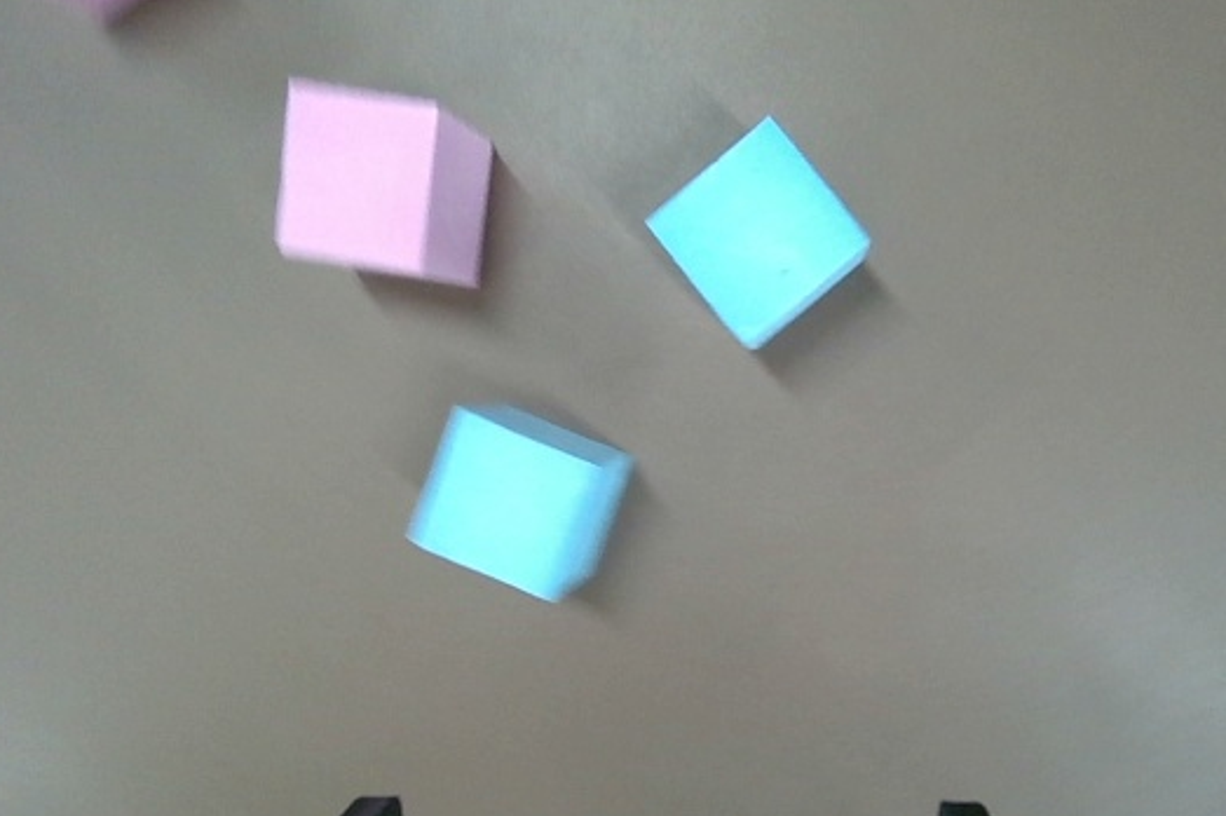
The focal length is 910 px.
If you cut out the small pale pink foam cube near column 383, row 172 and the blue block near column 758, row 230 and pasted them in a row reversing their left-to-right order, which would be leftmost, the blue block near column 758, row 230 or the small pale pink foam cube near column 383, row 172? The blue block.
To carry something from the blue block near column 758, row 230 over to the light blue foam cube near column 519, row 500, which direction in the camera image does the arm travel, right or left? Left.
